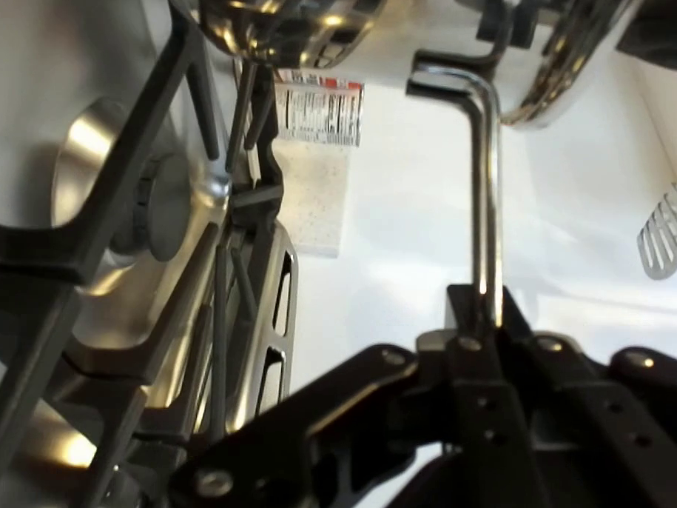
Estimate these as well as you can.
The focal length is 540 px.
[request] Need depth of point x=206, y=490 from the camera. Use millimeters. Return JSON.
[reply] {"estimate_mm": 83}
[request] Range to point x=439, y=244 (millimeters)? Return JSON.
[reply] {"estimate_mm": 604}
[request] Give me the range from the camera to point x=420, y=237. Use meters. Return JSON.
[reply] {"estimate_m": 0.608}
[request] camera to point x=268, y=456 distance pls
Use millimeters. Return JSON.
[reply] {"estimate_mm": 90}
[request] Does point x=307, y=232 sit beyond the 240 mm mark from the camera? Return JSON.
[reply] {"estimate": true}
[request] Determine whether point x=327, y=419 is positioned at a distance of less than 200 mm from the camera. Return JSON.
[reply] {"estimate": true}
